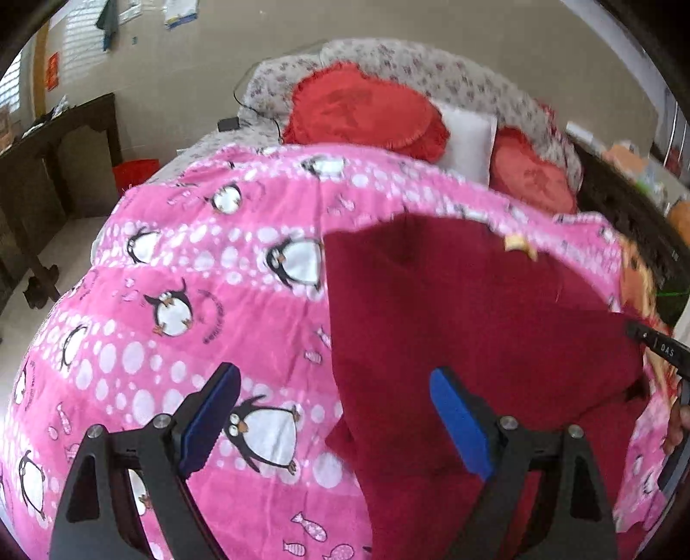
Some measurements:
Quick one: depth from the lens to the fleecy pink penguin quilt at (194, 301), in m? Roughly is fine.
About 0.19 metres.
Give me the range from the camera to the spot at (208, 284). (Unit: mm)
About 201 millimetres.
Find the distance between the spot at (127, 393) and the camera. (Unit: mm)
About 131 millimetres.
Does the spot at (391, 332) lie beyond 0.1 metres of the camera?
Yes.
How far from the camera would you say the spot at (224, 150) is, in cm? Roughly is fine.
About 45 centimetres.
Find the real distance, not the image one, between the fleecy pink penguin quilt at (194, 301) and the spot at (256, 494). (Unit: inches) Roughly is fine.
About 6 inches.
